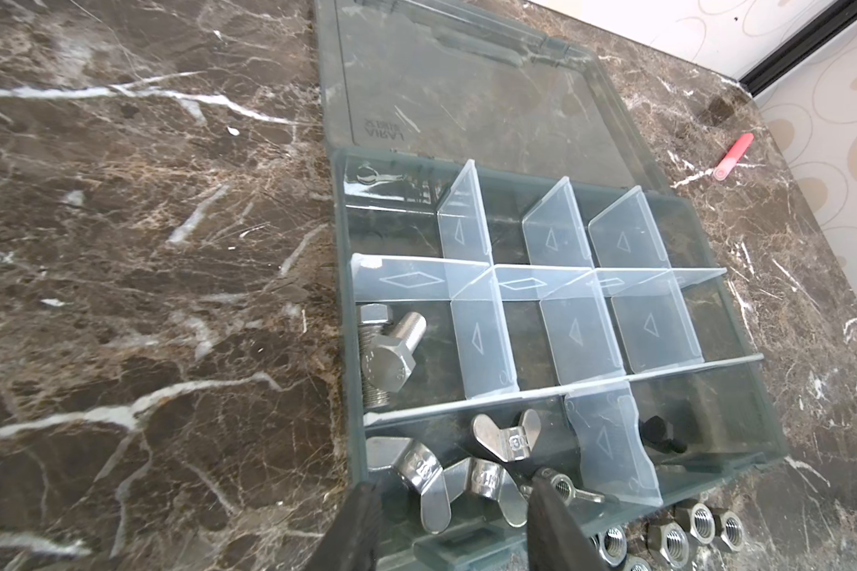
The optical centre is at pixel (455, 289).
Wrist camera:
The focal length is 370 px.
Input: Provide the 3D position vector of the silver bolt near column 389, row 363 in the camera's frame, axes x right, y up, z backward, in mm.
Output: (-31, -32, -176)
